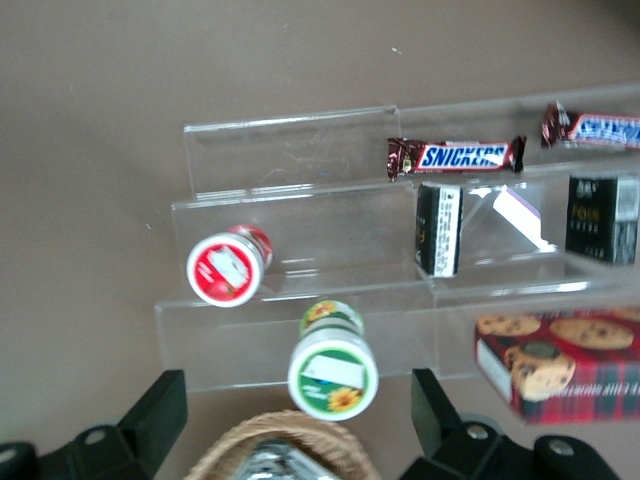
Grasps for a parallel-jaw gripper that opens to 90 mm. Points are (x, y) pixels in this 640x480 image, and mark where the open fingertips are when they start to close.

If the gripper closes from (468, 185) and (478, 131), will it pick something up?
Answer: Yes

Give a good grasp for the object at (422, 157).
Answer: [[454, 126], [460, 190]]

